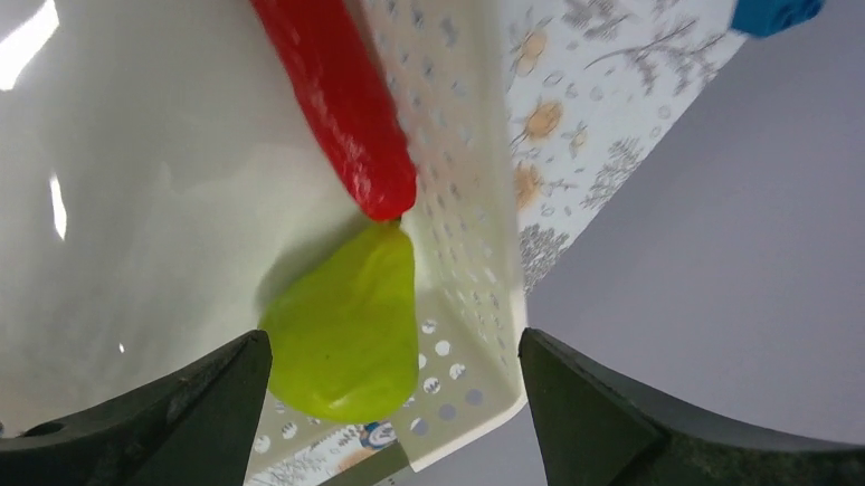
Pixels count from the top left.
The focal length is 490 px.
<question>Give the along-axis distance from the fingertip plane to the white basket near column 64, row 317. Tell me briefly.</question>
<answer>3.0 centimetres ahead.</answer>
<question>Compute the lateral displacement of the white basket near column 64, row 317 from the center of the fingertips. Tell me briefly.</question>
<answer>About 13.5 centimetres left, I think.</answer>
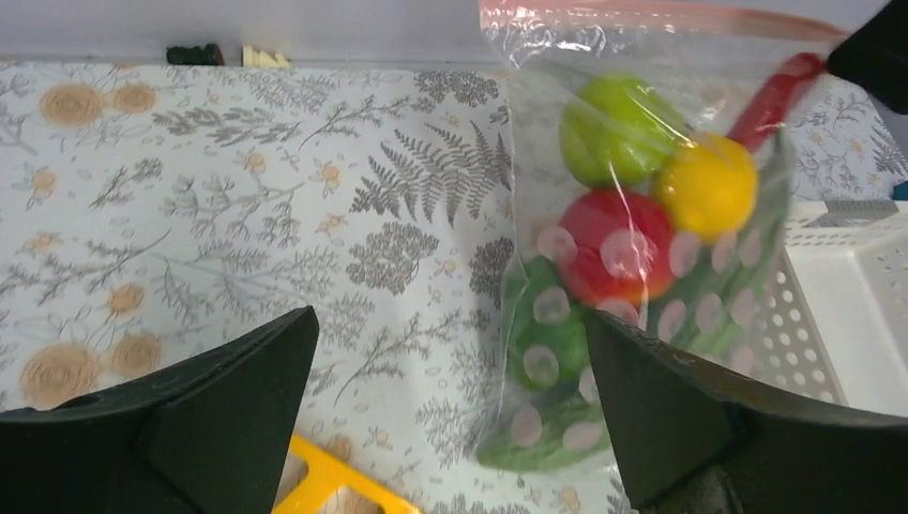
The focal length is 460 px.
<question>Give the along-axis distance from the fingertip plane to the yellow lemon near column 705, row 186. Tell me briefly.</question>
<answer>12.6 centimetres ahead.</answer>
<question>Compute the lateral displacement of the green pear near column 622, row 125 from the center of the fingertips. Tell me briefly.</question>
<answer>About 10.1 centimetres right, I think.</answer>
